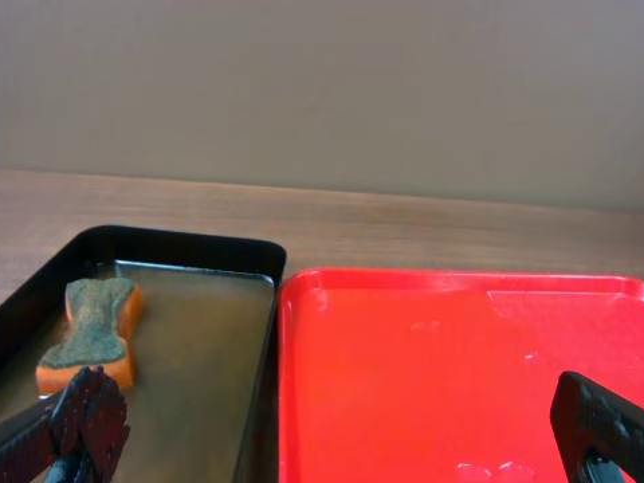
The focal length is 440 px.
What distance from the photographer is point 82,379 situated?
0.279 ft

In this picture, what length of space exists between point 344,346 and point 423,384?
0.068 m

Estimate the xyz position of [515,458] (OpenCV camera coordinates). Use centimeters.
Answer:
(12.5, 14.0, 27.4)

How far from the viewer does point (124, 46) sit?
53.3 cm

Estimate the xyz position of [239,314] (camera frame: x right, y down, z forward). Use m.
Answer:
(-0.068, 0.061, 0.365)

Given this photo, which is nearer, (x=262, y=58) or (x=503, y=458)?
(x=503, y=458)

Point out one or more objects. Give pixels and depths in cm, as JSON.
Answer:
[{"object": "black pan", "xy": [243, 262], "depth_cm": 41.2}, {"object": "orange sponge", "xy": [95, 329], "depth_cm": 30.1}, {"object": "red tray", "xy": [443, 350], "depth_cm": 35.4}]

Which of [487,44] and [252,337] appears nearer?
[252,337]

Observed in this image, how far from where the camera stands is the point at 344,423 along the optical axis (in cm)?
28.7

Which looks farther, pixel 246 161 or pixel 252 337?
pixel 246 161

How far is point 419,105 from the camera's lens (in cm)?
58.2

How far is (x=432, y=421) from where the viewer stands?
11.56 inches

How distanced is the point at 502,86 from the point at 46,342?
0.581m

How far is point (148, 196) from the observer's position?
0.560m

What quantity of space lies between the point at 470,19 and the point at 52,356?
55.5 centimetres

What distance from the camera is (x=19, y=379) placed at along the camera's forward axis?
0.291m

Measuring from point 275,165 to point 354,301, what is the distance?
0.944 feet

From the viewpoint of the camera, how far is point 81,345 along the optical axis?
28.7 cm
